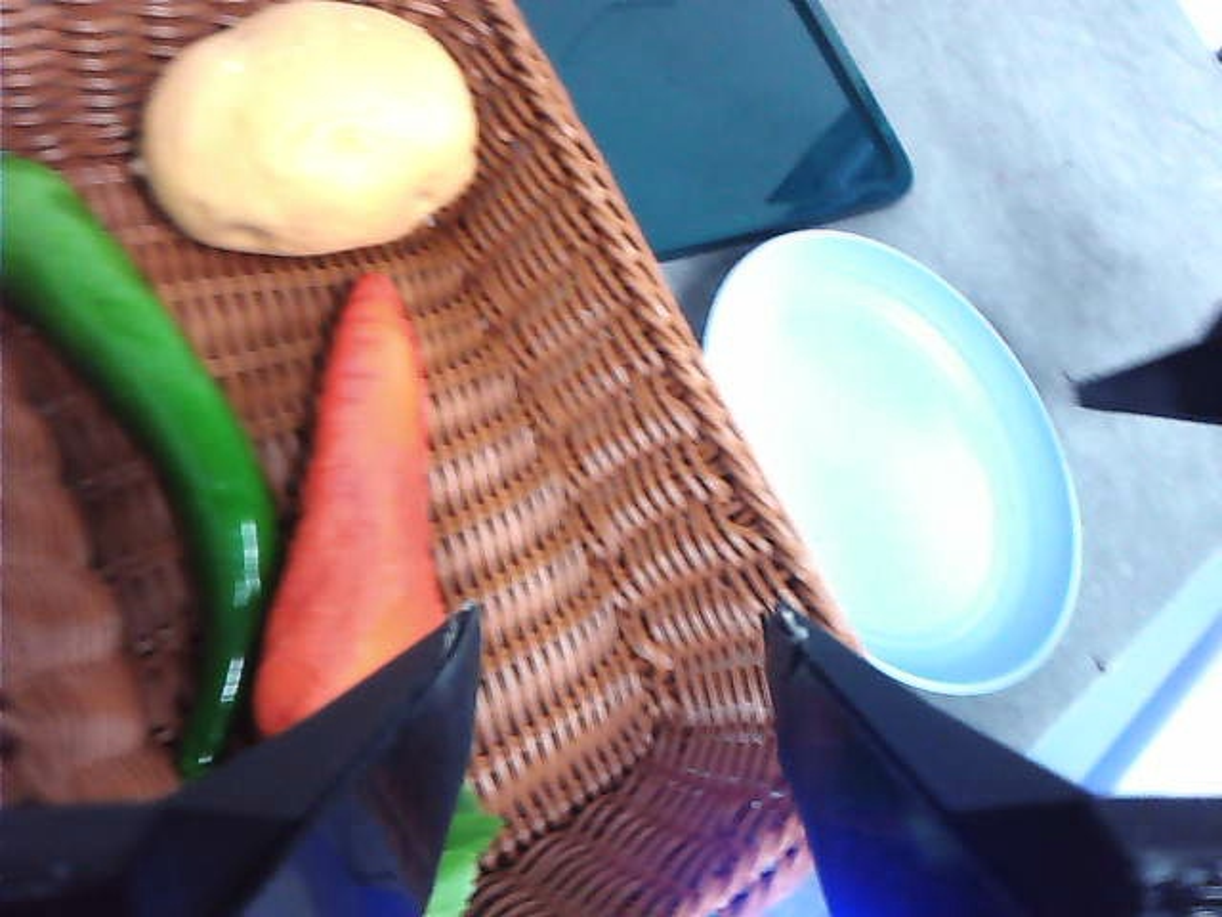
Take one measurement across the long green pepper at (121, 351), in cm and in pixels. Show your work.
Actual span ≈ 13.7 cm
Edge pixels: (54, 170), (247, 689)
Span in the image = √((247 − 54)² + (689 − 170)²) = 554 px
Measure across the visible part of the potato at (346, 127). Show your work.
Actual span ≈ 8.9 cm
Edge pixels: (142, 127), (478, 127)
Span in the image = 478 − 142 = 336 px
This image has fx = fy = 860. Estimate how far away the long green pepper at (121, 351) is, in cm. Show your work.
Depth = focal length × actual span / span in the image = 860 × 13.7 / 554 = 21.3 cm
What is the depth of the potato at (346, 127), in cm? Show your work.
Depth = focal length × actual span / span in the image = 860 × 8.9 / 336 = 22.8 cm
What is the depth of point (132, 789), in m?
0.17
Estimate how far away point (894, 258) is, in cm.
40.6
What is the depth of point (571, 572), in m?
0.27
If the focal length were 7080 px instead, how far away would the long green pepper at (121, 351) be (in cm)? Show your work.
Depth = focal length × actual span / span in the image = 7080 × 13.7 / 554 = 175.1 cm
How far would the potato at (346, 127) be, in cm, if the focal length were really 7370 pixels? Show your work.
Depth = focal length × actual span / span in the image = 7370 × 8.9 / 336 = 195.2 cm
